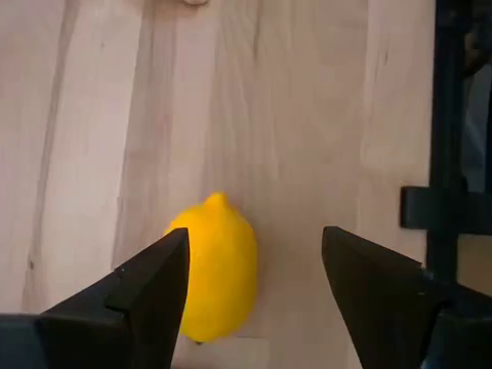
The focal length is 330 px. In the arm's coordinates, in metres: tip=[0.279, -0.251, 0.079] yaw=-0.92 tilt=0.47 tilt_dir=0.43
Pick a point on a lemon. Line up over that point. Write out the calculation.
Lemon: at (221, 295)
Spot straight below the gripper: (235, 239)
Offset right in the image ≈ -0.007 m
Offset up in the image ≈ -0.025 m
Image right, in the arm's axes = (cos(yaw), sin(yaw)) = (cos(-0.92), sin(-0.92)) = (0.606, -0.796)
Image up, in the arm's axes = (-sin(yaw), cos(yaw)) = (0.796, 0.606)
Move = offset right × image right + offset up × image up = -0.007 × (0.606, -0.796) + (-0.025) × (0.796, 0.606) = (-0.024, -0.010) m
New position = tip + move = (0.279, -0.251) + (-0.024, -0.010) = (0.255, -0.261) m
Length of the move = √((-0.024)² + (-0.010)²) = 0.026 m
Lined up before moving (within 0.02 m)? 0.026 ≥ 0.02, so no
